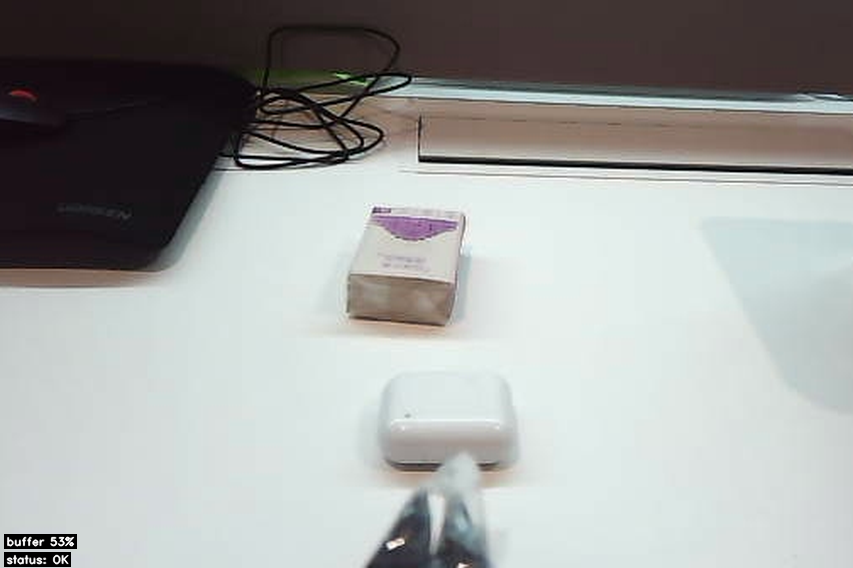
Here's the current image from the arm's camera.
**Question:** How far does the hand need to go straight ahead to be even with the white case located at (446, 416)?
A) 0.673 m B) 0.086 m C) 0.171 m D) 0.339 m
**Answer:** C

